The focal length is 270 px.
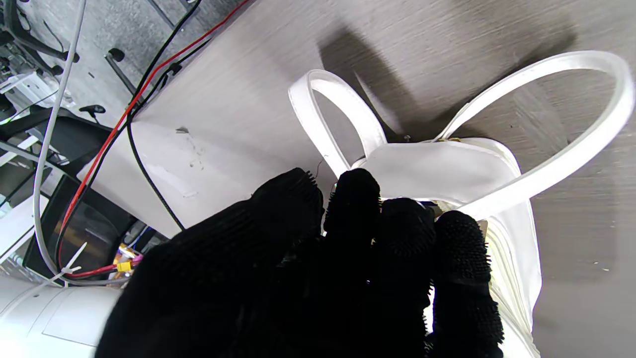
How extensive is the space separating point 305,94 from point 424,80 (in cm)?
8.2

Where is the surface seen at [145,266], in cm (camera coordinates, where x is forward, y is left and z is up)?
(6.1, 3.8, -1.7)

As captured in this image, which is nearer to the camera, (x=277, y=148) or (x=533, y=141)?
(x=533, y=141)

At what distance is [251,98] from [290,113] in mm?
42

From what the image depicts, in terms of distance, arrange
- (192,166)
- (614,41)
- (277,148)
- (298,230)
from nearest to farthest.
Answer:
(298,230) → (614,41) → (277,148) → (192,166)

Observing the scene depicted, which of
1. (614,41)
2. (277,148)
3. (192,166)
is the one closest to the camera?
(614,41)

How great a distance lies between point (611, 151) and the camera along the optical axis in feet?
0.551

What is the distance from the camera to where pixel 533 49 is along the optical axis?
0.475ft

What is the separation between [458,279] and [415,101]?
0.139 meters

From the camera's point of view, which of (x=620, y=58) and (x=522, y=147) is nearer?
(x=620, y=58)

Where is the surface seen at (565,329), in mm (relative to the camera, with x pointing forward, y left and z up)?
(371, -353, -194)

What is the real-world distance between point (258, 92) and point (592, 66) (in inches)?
8.98

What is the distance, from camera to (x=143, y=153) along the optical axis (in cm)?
48.2

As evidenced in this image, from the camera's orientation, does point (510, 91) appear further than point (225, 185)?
No

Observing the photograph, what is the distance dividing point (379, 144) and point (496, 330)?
16.0 cm

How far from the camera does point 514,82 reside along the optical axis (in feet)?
0.521

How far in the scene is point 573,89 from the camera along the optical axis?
0.151 meters

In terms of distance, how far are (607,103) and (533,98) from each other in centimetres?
3.5

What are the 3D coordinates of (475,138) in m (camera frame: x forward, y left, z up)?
(0.198, -0.120, 0.038)

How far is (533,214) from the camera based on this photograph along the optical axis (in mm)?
233

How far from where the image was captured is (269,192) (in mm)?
89

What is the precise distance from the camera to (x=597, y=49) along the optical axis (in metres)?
0.134

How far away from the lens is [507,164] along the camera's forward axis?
18.0 cm
